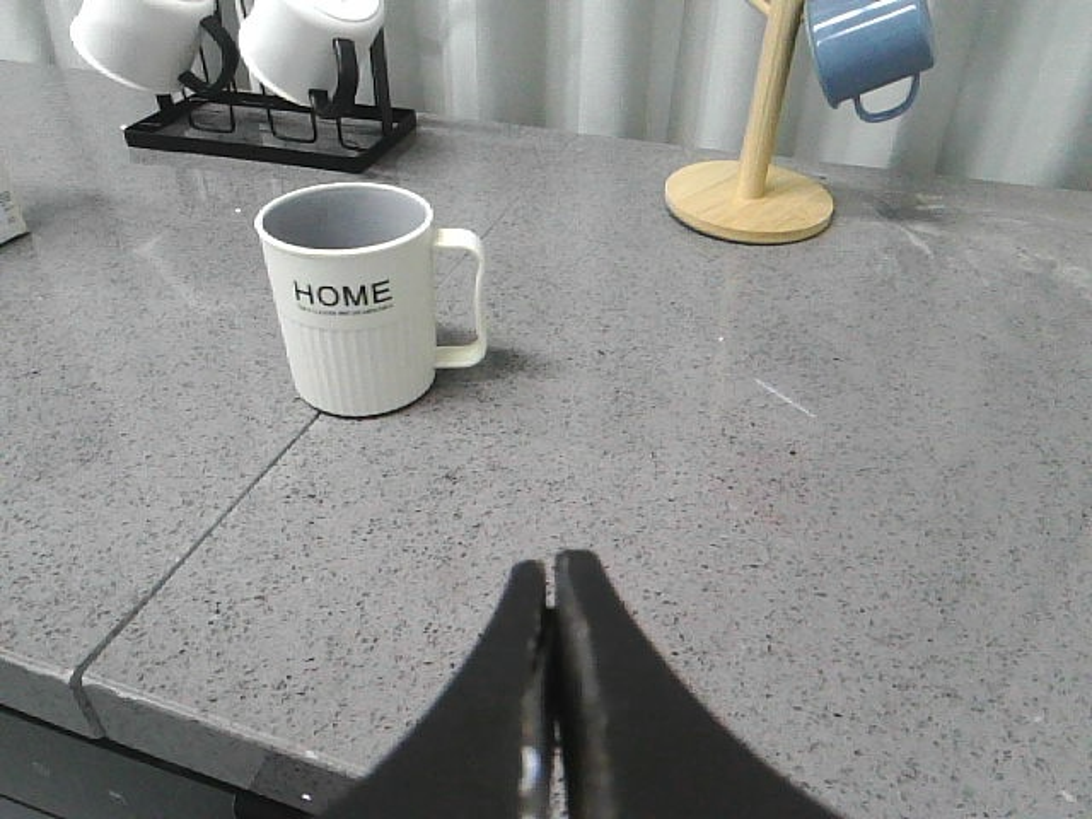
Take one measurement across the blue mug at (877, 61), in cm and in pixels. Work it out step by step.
Physical span ≈ 7.3 cm
Endpoints: (814, 61), (934, 61)
Span in pixels = 934 - 814 = 120 px
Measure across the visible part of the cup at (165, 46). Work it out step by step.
Physical span ≈ 12.1 cm
Endpoints: (75, 46), (234, 46)
Span in pixels = 234 - 75 = 159 px
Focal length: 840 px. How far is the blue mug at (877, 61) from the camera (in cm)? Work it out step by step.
Depth = focal length × physical span / span in pixels = 840 × 7.3 / 120 = 51.1 cm
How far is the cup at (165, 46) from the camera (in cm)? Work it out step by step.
Depth = focal length × physical span / span in pixels = 840 × 12.1 / 159 = 63.9 cm
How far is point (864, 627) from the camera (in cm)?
33.2
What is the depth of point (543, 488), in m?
0.392
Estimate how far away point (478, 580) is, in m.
0.346
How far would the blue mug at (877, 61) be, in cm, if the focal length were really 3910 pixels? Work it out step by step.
Depth = focal length × physical span / span in pixels = 3910 × 7.3 / 120 = 237.9 cm
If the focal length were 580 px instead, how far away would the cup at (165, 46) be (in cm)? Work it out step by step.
Depth = focal length × physical span / span in pixels = 580 × 12.1 / 159 = 44.1 cm
